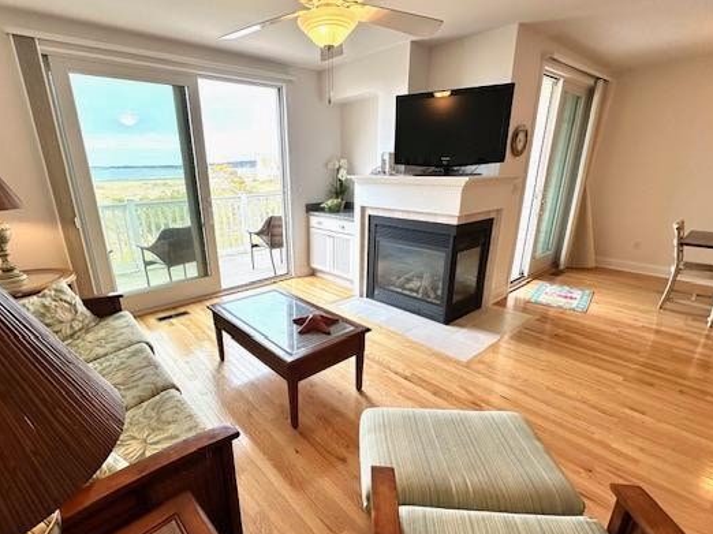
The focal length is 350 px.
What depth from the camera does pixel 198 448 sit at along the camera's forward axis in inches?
37.4

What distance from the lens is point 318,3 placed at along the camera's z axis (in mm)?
1507

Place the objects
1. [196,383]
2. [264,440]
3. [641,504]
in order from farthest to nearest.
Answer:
[196,383] → [264,440] → [641,504]

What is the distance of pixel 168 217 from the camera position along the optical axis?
321cm

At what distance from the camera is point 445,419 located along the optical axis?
133 cm

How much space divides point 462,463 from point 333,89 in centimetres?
386

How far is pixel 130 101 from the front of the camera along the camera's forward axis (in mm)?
2833

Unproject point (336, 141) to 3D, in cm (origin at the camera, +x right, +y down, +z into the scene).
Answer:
(-27, -151, 434)

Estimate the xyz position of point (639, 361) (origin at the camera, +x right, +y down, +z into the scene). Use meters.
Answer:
(1.99, 0.68, 2.67)

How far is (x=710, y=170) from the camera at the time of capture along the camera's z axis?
4.23m

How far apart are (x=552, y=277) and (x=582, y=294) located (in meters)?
0.57

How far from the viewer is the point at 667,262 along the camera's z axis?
15.0 feet

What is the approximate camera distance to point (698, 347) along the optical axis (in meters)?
2.88

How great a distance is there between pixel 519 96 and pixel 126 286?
3.80 meters

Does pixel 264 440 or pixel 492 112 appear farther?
pixel 492 112

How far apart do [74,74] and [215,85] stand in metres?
1.30

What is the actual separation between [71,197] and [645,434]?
4.03m

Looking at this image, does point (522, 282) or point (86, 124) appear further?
point (522, 282)

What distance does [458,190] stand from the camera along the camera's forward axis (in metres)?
2.83

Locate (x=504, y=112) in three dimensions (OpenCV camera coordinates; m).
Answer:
(1.09, -1.14, 2.81)

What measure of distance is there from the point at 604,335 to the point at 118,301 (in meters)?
3.65

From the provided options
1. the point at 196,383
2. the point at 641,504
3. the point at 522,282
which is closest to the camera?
the point at 641,504

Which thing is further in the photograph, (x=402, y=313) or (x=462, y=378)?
(x=402, y=313)
